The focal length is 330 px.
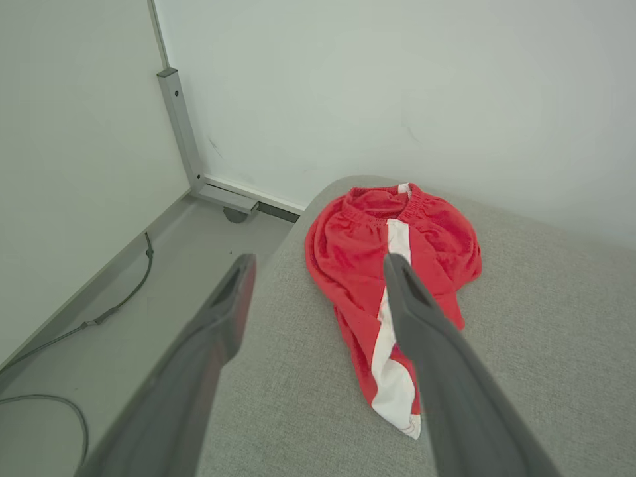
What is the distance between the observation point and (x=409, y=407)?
256 millimetres

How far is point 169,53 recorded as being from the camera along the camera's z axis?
66.1 cm

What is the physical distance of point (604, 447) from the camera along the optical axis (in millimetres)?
256

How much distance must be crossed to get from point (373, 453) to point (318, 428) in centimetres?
4.7

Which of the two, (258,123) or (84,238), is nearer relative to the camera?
(84,238)

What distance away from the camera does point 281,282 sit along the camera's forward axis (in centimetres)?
38.0

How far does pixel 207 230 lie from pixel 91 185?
0.31 m

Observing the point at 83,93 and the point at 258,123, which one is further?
the point at 258,123

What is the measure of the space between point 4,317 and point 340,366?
1.873 feet

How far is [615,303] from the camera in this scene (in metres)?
0.35

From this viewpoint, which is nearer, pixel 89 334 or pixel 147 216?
pixel 89 334

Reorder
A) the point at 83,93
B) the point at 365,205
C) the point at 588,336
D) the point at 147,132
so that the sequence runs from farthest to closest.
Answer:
the point at 147,132 > the point at 83,93 > the point at 365,205 > the point at 588,336

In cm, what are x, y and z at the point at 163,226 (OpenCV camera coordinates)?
(-40.6, -3.2, 84.1)

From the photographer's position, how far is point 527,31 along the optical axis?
1.421 feet

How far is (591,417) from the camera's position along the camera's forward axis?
0.885 feet

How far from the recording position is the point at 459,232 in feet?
1.23

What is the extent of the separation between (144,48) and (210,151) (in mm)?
272

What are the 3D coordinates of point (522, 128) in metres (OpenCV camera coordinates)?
(0.333, -0.179, 0.521)

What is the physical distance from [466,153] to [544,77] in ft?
0.53

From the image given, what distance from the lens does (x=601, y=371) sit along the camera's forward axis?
296 mm

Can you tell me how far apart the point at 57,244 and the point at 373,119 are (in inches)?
24.09

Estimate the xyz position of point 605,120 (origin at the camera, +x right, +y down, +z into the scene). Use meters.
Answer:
(0.430, -0.177, 0.468)

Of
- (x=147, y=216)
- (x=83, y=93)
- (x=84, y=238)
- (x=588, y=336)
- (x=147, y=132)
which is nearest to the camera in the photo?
(x=588, y=336)
